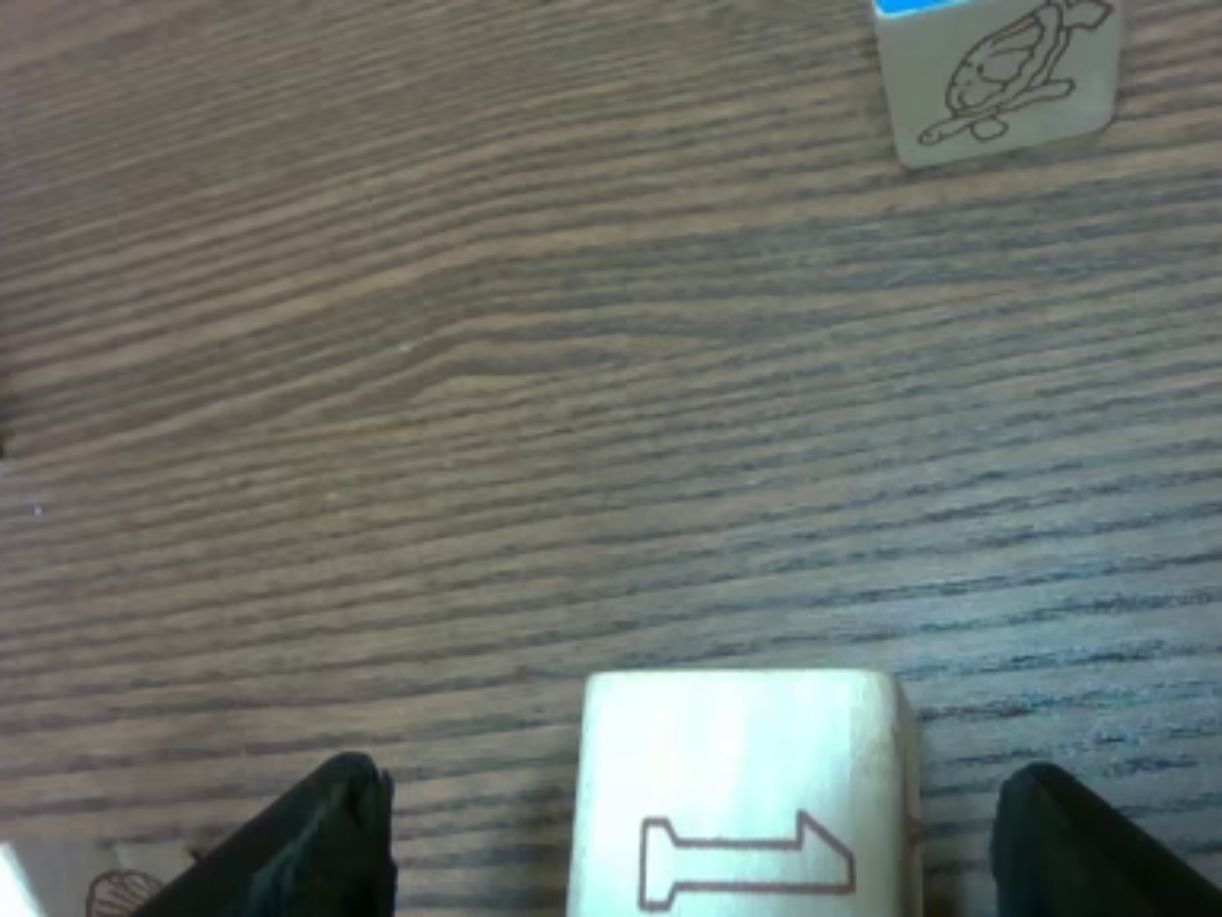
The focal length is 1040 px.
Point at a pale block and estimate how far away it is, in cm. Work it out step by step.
Pixel: (746, 851)
Edges: (574, 842), (914, 842)
Size in pixels = 914 - 574 = 340 px
True size ≈ 3.0 cm
Distance from the camera = focal length · true size / size in pixels = 1040 · 3.0 / 340 = 9.2 cm
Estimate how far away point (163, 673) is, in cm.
14.6
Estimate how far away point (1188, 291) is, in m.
0.13
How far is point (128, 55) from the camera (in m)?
0.21
